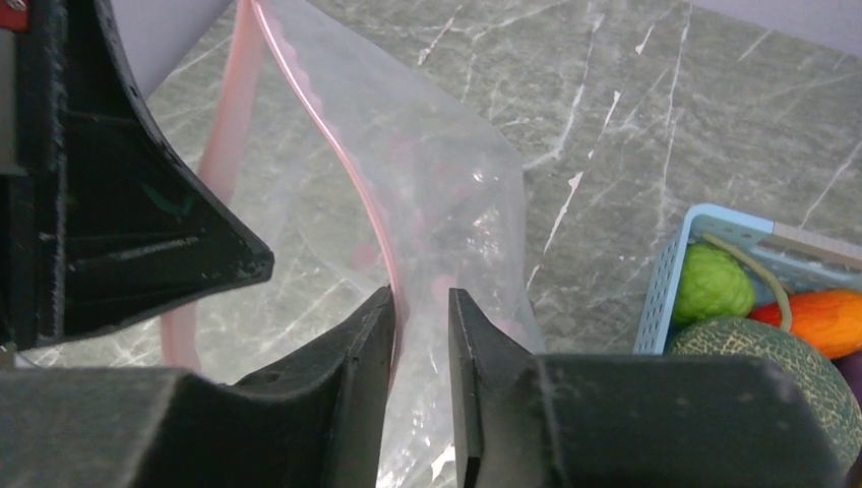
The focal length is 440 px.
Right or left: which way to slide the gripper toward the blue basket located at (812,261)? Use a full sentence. With the gripper as reference, the blue basket located at (812,261) sits to the right.
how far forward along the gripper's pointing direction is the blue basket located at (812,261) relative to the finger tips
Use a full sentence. Along the gripper's pointing direction, the blue basket located at (812,261) lies ahead of the fingertips by 138 mm.
